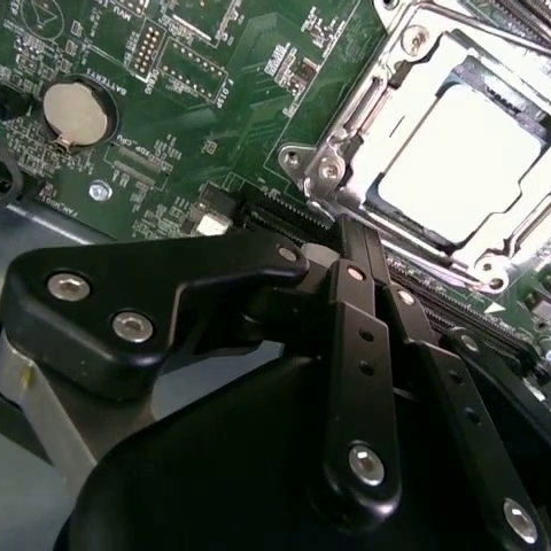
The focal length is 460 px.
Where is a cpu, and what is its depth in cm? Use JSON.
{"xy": [457, 162], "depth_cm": 14.7}
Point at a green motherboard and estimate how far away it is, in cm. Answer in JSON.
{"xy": [181, 103], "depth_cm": 14.7}
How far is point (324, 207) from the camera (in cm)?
16.1
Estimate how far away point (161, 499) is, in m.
0.05
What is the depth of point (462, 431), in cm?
7.7
